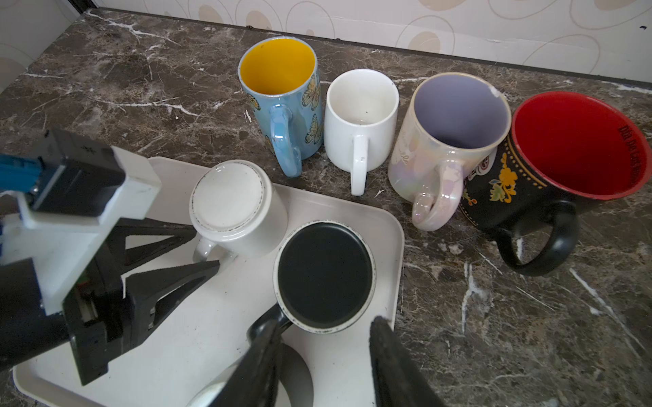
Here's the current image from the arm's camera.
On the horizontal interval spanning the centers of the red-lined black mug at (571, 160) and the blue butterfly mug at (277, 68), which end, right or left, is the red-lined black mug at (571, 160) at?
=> right
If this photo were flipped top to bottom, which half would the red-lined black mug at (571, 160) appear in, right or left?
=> right
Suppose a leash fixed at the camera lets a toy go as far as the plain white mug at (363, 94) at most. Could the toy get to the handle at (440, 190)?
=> yes
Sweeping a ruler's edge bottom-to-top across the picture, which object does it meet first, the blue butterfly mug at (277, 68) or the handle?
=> the handle
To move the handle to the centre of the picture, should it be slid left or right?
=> left
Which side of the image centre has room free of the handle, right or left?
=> left
